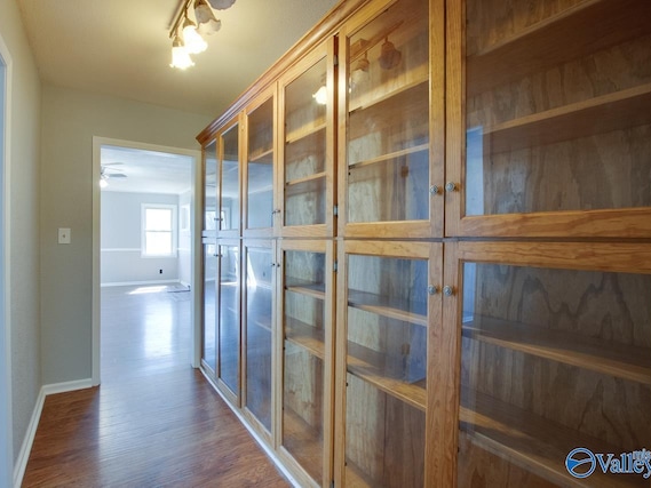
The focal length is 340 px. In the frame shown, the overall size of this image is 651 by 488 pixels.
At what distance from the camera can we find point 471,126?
1008 millimetres

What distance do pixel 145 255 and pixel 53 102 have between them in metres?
6.55

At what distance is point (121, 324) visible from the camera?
465 cm

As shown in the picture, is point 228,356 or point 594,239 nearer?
point 594,239

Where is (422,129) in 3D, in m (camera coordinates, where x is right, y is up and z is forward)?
(0.33, 0.39, 1.20)

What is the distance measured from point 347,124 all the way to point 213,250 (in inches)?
72.4

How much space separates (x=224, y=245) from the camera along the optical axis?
255 centimetres

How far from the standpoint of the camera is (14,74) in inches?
62.1

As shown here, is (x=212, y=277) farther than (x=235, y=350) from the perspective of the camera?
Yes

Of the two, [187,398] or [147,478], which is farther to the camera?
[187,398]

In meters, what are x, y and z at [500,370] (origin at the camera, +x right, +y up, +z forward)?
(0.53, -0.39, 1.08)

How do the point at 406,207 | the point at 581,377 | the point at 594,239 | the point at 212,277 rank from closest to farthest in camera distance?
the point at 594,239
the point at 581,377
the point at 406,207
the point at 212,277

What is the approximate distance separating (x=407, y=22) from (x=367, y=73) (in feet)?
0.78

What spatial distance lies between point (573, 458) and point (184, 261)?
873cm

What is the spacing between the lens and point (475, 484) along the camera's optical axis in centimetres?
104

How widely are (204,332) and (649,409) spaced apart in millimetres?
3004

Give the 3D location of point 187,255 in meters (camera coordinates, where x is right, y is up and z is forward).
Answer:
(-3.48, -0.29, 8.47)

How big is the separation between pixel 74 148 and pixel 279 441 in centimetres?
269

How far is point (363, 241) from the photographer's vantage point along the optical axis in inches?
51.7

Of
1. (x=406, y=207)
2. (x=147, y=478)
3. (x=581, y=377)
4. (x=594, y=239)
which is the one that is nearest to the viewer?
(x=594, y=239)

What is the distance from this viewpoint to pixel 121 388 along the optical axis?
273 cm

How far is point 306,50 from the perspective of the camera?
1581 mm

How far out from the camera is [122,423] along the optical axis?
7.30 feet
